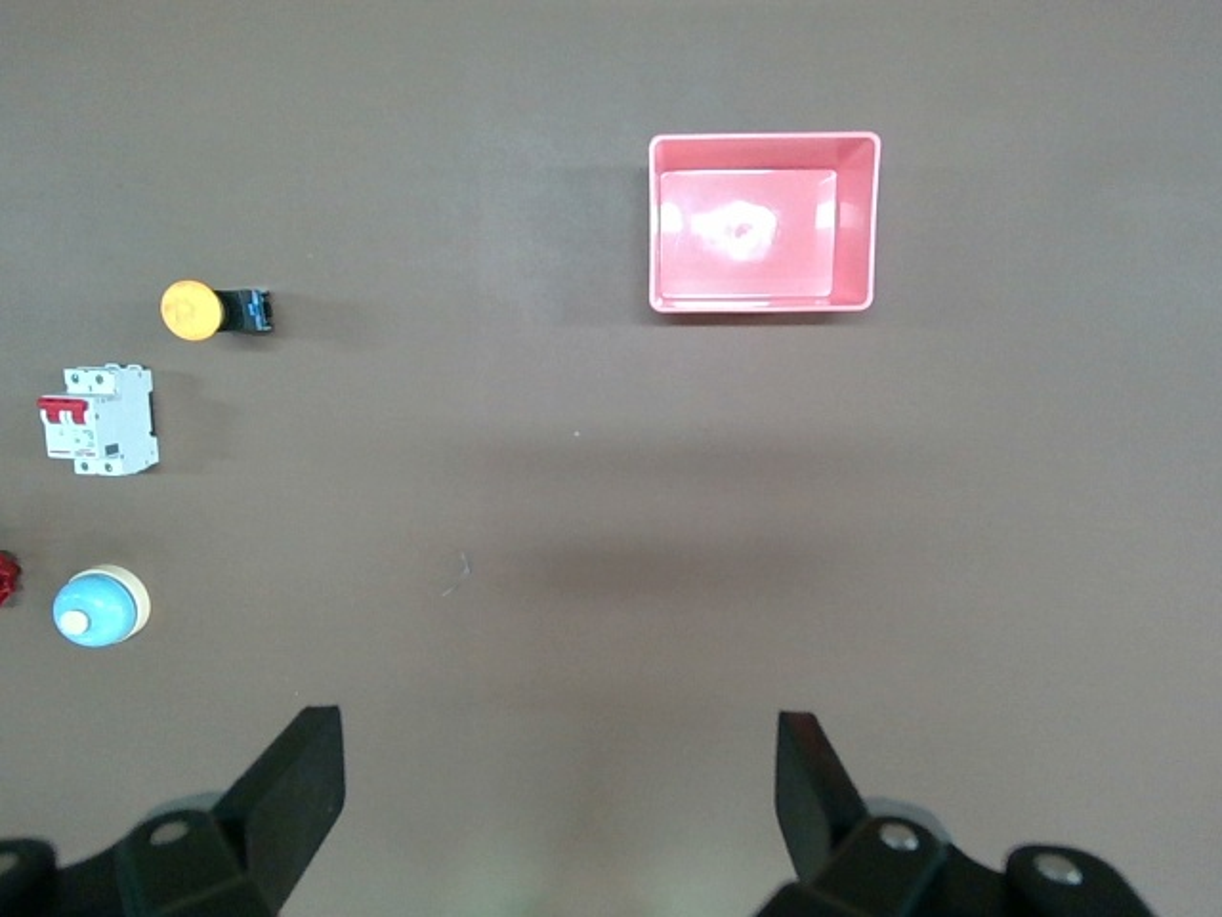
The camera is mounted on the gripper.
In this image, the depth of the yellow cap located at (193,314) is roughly 477 mm.
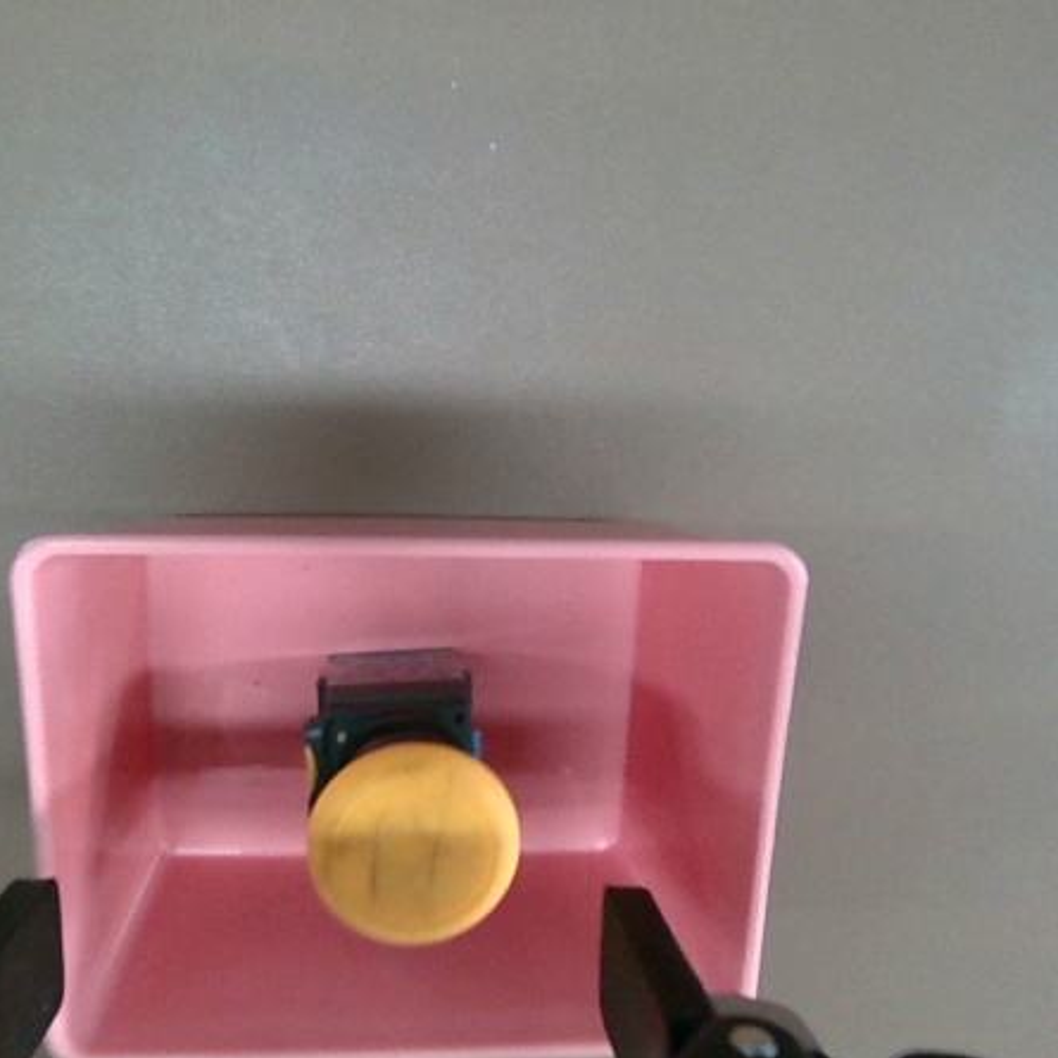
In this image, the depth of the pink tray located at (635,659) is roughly 244 mm.
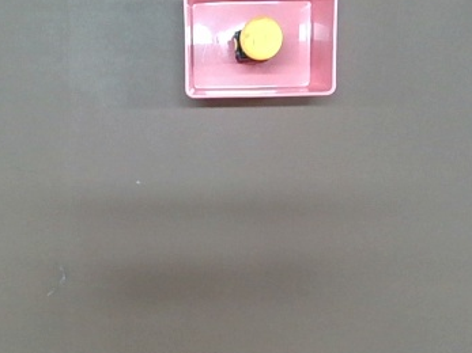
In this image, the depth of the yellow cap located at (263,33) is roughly 483 mm.
